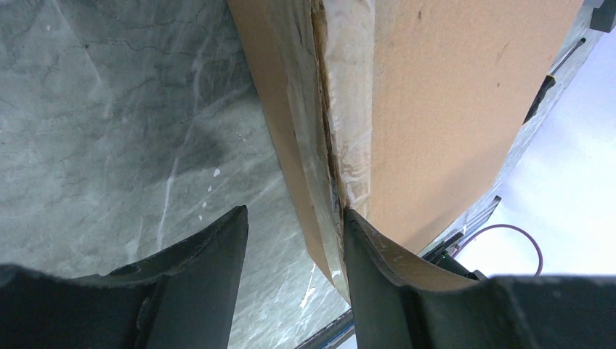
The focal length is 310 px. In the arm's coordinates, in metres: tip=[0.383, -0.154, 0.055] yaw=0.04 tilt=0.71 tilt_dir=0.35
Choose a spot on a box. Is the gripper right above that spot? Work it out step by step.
Box: at (450, 102)
Going straight down, the gripper lands at: (245, 166)
Error right in the image ≈ 0.077 m
Error up in the image ≈ 0.042 m
Image right, in the arm's axes = (cos(yaw), sin(yaw)) = (cos(0.04), sin(0.04)) = (0.999, 0.040)
Image up, in the arm's axes = (-sin(yaw), cos(yaw)) = (-0.040, 0.999)
Move = error right × image right + error up × image up = 0.077 × (0.999, 0.040) + 0.042 × (-0.040, 0.999) = (0.075, 0.045) m
Target = tip + move = (0.383, -0.154) + (0.075, 0.045) = (0.458, -0.109) m
Distance to move = √(0.075² + 0.045²) = 0.087 m
Lined up (within 0.02 m)? 0.087 ≥ 0.02, so no
